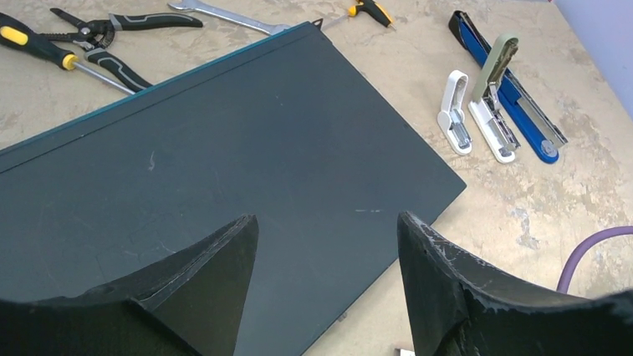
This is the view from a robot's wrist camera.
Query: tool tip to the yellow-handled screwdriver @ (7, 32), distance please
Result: Close to 427 mm.
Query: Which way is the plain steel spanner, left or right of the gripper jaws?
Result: Hmm, left.
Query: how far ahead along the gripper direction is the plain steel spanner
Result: Roughly 387 mm.
